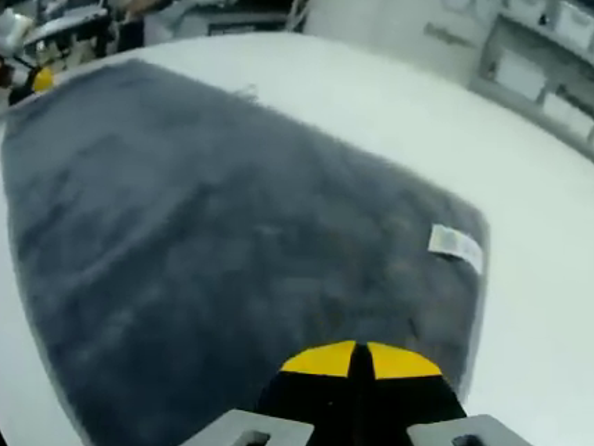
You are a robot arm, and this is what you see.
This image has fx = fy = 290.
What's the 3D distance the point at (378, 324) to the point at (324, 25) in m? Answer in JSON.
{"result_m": 2.923}
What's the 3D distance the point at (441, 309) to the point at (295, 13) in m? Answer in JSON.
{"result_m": 3.001}
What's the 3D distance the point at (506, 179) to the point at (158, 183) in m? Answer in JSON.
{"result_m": 0.403}
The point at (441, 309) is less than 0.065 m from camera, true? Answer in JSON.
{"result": false}
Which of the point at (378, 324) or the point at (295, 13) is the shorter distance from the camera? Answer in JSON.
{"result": "point at (378, 324)"}
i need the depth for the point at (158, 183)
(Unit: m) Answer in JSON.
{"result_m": 0.218}
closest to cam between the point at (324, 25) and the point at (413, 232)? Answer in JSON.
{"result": "point at (413, 232)"}
